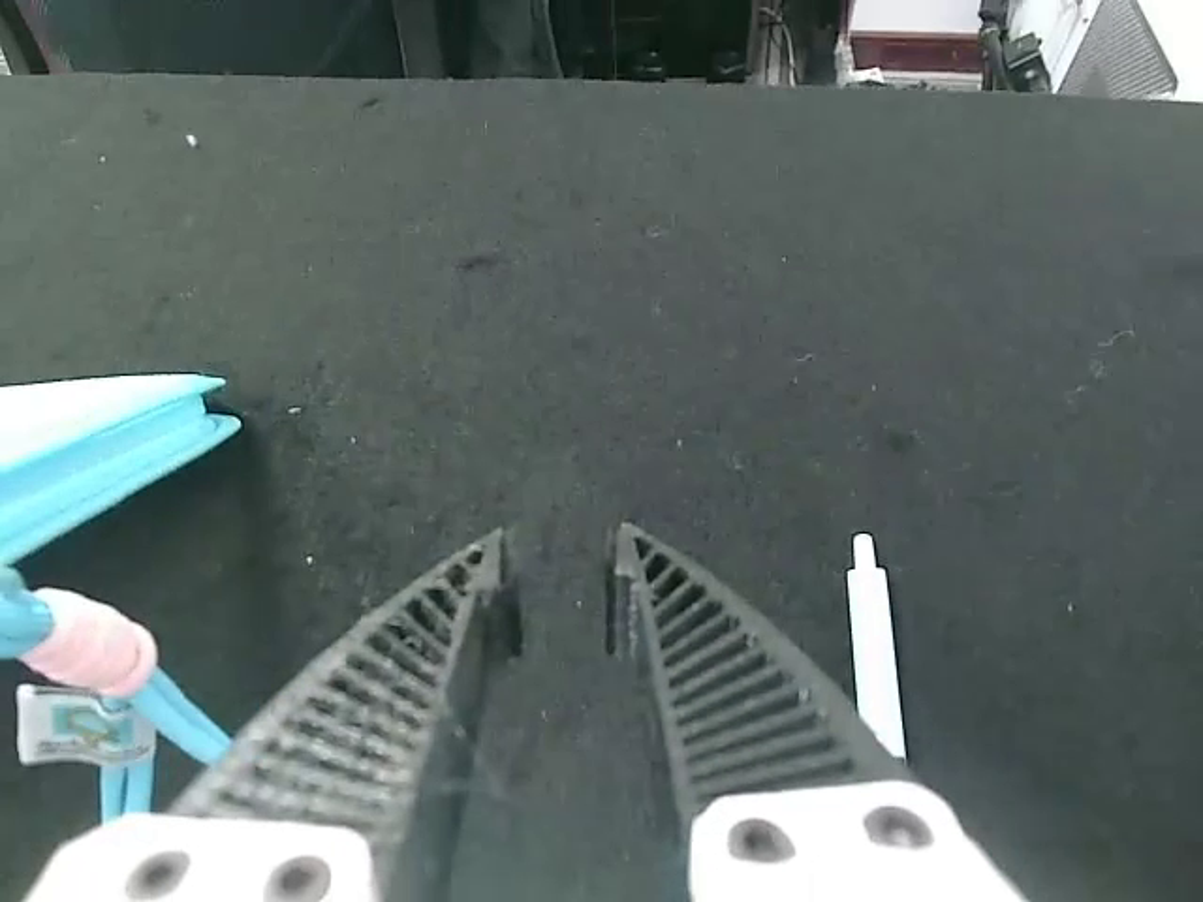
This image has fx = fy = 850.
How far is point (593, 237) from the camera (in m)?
0.34
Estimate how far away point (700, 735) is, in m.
0.09
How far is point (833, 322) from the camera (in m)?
0.31
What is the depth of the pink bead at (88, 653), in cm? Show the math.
Physical span ~ 1.5 cm
Edge pixels: (79, 686), (102, 604)
Apparent span = sqrt((102 - 79)**2 + (686 - 604)**2) = 85 px
Distance = focal length * physical span / apparent span = 850 * 1.5 / 85 = 15.0 cm
